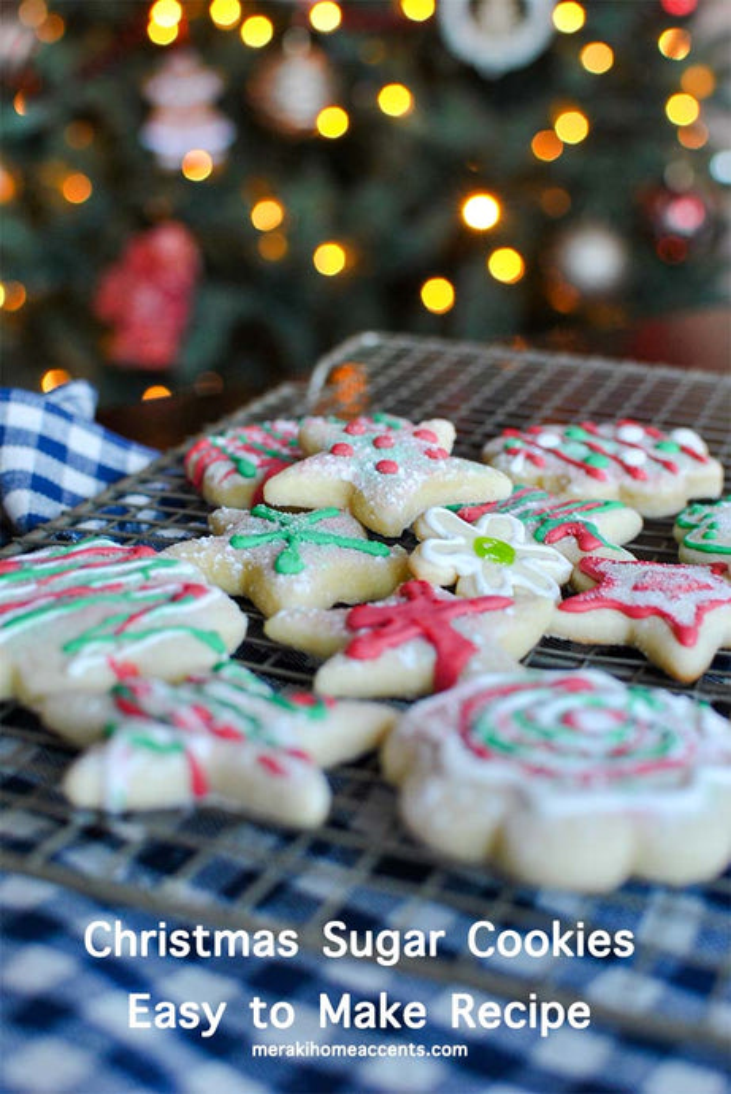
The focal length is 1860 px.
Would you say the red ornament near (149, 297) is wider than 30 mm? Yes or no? Yes.
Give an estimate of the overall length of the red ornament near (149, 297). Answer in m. 0.105 m.
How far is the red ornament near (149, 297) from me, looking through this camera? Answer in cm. 128.0 cm.
